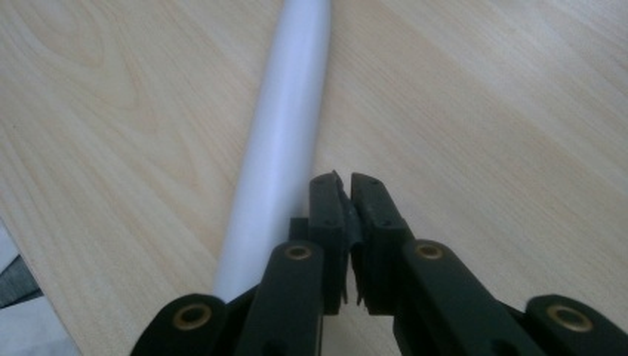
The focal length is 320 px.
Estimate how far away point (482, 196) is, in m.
0.13
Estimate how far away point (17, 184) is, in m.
0.13
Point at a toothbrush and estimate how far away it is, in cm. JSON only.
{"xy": [286, 134], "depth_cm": 12.5}
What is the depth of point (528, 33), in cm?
16.2
